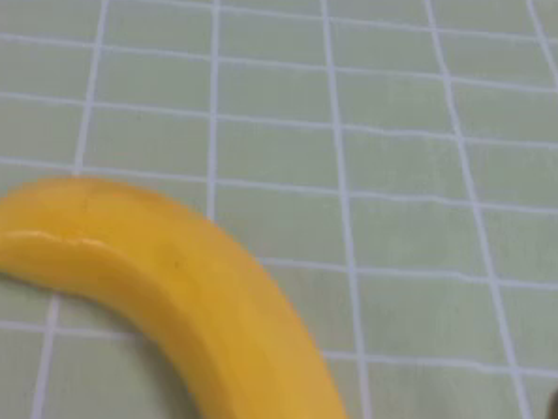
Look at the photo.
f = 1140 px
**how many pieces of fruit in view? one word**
One

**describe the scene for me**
A curved yellow banana, possibly a plastic one, lies at the lower left on a pale green surface with a grid of white lines. The rest of the surface is mostly clear, apart from a small dark shape at the right edge.

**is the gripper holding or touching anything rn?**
Nothing that can be seen

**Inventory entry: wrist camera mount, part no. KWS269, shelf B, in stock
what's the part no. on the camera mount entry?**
The part number is KWS269.

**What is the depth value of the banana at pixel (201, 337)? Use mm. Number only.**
319

